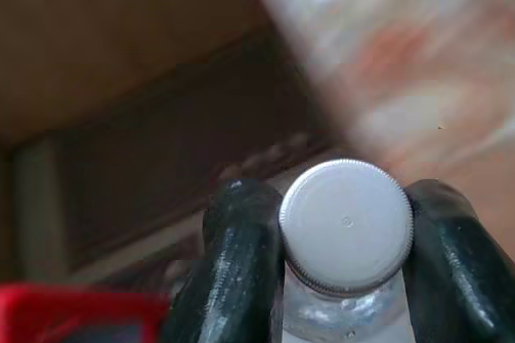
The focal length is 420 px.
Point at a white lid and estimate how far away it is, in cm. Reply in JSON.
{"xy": [344, 211], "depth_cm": 8.5}
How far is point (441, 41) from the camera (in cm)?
26.0
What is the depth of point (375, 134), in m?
0.237
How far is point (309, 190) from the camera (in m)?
0.086
